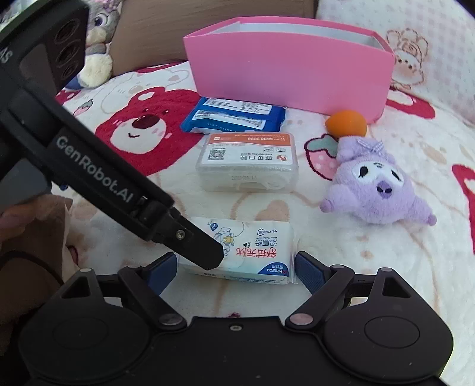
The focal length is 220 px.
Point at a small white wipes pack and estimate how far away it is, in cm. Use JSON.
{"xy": [255, 252], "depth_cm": 14.3}
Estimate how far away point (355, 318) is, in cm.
5.0
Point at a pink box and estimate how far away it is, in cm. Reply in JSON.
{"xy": [284, 77], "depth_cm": 24.7}
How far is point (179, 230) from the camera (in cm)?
9.2
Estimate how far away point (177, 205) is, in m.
0.200
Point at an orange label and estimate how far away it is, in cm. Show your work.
Pixel: (247, 140)
Edges: (209, 137), (290, 139)
Apparent size = sqrt((290 - 209)^2 + (139 - 137)^2) = 81 px
Actual size: about 8.0 cm
Depth = focal length * actual size / apparent size = 220 * 8.0 / 81 = 21.7 cm
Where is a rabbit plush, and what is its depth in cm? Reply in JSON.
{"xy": [98, 44], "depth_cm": 47.0}
